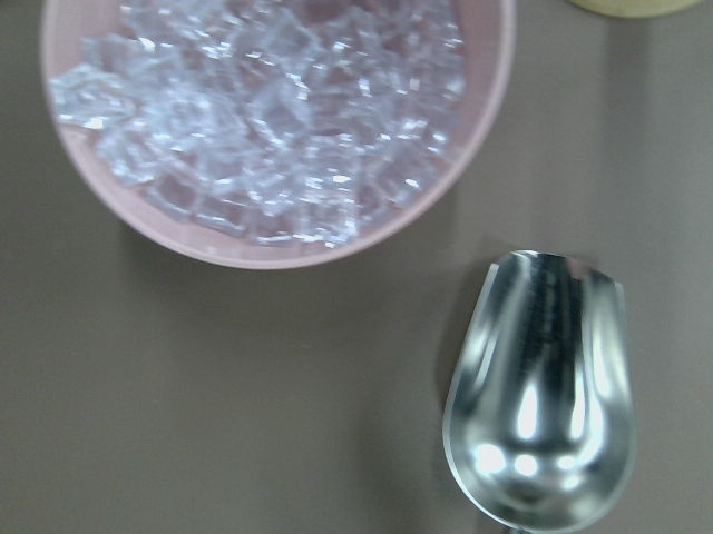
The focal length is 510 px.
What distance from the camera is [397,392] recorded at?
30.6cm

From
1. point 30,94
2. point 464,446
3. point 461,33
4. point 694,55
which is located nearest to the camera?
point 461,33

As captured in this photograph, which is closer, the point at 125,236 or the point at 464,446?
the point at 464,446

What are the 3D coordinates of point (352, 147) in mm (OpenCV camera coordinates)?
(-3, -58, 253)

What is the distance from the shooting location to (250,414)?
1.022ft

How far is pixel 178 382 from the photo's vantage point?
31.4 cm

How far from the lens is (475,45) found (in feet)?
0.751

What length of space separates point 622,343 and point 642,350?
0.100 ft

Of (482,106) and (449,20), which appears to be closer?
(482,106)

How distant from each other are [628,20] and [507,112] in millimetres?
87

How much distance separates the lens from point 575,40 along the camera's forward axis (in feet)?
0.980

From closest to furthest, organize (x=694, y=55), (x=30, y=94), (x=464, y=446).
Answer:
(x=464, y=446) → (x=694, y=55) → (x=30, y=94)

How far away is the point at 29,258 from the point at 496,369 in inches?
11.29

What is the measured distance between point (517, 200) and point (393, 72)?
0.106 metres

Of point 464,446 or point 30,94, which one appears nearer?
point 464,446

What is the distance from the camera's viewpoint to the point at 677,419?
0.298 metres

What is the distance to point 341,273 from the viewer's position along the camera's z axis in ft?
1.009

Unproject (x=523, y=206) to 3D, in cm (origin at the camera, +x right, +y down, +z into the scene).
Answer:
(9.7, -3.5, 30.1)

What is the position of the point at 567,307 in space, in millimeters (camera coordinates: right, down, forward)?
(114, 23, 280)

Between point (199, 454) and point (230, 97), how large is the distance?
0.210 m

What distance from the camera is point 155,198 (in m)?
0.241

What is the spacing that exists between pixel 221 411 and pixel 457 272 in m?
0.165

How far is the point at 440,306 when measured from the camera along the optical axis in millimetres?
304
